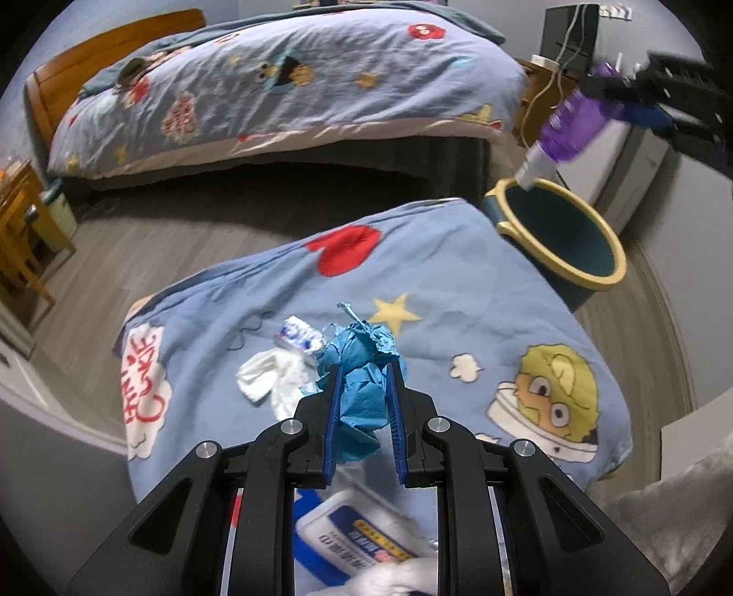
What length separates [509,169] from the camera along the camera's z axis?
39.02 inches

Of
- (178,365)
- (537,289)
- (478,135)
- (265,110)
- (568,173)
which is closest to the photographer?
(178,365)

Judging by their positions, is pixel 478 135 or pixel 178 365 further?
pixel 478 135

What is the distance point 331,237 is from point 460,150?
1.282 feet

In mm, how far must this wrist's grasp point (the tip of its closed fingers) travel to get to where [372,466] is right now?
117

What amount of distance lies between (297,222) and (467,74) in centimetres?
54.4

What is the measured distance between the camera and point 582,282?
0.290 m

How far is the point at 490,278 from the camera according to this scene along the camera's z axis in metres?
0.315

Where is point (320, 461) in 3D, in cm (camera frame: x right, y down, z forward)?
(-1.2, 4.1, 6.4)

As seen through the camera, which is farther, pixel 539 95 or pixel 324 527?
pixel 539 95

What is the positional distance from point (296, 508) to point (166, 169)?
3.286ft

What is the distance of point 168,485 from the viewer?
0.045 meters

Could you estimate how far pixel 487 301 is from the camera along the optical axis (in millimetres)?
295

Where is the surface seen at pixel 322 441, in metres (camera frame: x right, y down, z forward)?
(-0.012, 0.038, 0.071)

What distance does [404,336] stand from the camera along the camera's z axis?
271 mm

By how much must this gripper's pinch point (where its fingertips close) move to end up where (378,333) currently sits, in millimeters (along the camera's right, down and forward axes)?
(6, -20, 5)

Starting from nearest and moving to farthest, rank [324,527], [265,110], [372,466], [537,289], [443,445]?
[443,445] < [324,527] < [372,466] < [537,289] < [265,110]

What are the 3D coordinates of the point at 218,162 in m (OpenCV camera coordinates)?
(-0.419, -0.396, 0.646)

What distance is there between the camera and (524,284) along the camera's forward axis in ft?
1.014

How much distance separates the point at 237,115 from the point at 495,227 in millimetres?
618

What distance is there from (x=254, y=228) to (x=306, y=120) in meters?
0.325

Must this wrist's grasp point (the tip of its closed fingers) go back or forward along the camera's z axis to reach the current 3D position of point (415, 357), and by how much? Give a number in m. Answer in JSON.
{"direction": "forward", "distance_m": 0.129}

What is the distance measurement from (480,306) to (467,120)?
31.1 centimetres

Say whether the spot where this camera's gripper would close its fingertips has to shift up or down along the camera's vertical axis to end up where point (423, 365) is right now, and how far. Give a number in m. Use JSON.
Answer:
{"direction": "down", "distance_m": 0.023}

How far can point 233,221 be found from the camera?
0.715m

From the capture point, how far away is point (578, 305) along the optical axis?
35.5cm
